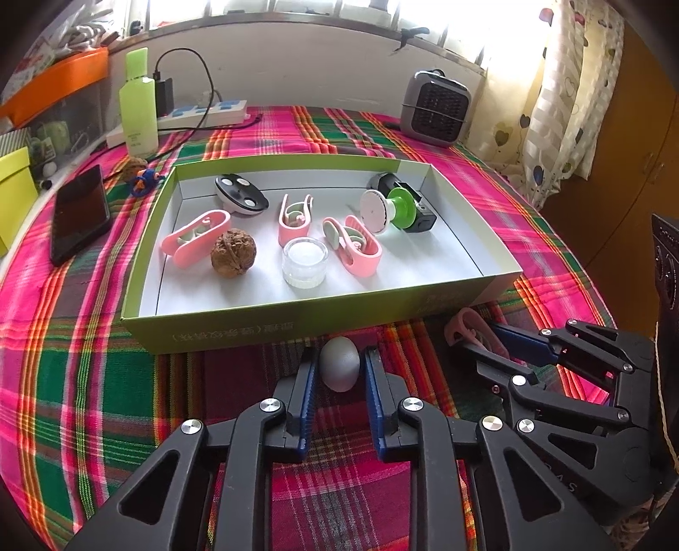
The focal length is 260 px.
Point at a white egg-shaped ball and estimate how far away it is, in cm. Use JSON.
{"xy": [340, 362], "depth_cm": 11.0}
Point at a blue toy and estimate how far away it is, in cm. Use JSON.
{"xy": [144, 182], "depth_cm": 18.6}
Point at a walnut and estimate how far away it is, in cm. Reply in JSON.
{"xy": [234, 251], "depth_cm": 13.5}
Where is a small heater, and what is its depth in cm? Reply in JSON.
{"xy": [437, 102], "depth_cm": 33.3}
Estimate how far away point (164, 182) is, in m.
0.202
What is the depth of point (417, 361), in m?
0.140
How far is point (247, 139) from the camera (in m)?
0.279
